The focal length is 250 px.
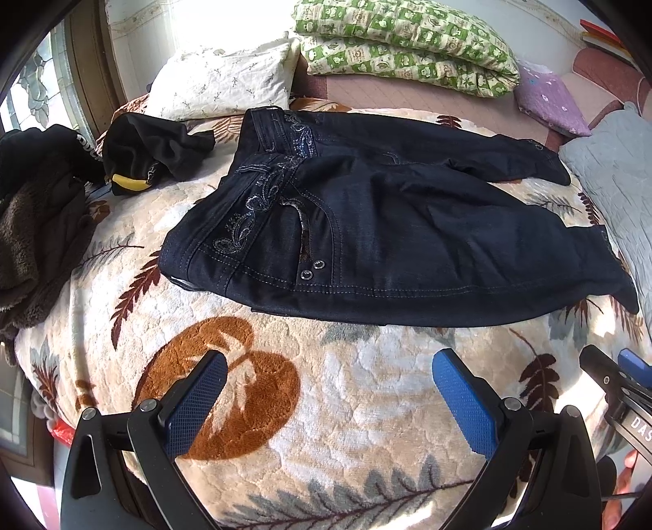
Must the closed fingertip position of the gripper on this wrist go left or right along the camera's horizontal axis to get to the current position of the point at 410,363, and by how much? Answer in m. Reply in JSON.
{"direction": "right", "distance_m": 0.061}

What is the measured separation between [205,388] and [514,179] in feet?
1.658

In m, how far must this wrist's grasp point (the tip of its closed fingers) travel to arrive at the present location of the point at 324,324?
0.057

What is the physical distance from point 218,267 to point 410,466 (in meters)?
0.206

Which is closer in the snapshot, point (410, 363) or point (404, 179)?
point (410, 363)

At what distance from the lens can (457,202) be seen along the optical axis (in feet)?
0.838

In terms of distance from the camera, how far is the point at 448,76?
0.358 m

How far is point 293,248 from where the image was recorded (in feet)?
0.708

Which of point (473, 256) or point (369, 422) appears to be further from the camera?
point (473, 256)

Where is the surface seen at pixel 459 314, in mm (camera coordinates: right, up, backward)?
(103, -29, -176)

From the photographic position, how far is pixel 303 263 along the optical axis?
0.206 m

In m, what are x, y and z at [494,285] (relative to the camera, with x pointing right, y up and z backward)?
(0.151, -0.007, -0.192)

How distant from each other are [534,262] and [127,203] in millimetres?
557

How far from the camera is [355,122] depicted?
14.29 inches

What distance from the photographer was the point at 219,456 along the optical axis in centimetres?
12.7

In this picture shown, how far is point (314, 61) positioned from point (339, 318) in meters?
0.554

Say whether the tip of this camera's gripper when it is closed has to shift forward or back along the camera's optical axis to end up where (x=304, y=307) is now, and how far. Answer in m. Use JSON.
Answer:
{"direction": "forward", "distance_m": 0.053}

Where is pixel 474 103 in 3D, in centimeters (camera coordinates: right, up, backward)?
(35.4, 42.1, -42.3)

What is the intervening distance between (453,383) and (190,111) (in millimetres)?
649

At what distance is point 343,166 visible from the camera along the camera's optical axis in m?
0.282

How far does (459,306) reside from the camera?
17.8 centimetres

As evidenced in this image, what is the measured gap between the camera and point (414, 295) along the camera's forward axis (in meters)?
0.182

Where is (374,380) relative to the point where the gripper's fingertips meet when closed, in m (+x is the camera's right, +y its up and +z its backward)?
(0.033, -0.037, -0.032)

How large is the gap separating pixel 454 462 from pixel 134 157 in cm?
52.3

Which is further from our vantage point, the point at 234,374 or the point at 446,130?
the point at 446,130

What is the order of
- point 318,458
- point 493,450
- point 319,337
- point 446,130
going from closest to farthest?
1. point 493,450
2. point 318,458
3. point 319,337
4. point 446,130

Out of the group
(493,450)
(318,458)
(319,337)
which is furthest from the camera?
(319,337)
